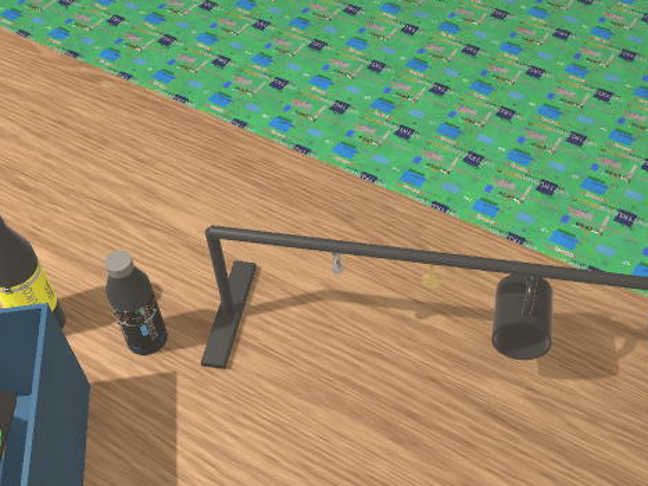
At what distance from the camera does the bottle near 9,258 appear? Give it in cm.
Around 94.2 cm.
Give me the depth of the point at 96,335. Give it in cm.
Around 105.7 cm.
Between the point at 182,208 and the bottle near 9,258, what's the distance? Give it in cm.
Around 29.7 cm.
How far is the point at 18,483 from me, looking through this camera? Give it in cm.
Around 93.2 cm.
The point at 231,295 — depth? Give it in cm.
Around 102.9 cm.
